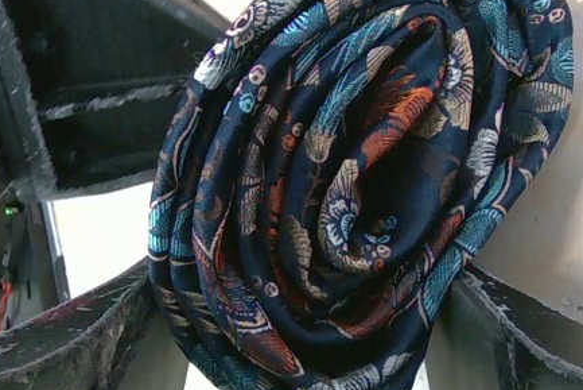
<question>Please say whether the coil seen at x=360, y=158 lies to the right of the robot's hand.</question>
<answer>Yes.</answer>
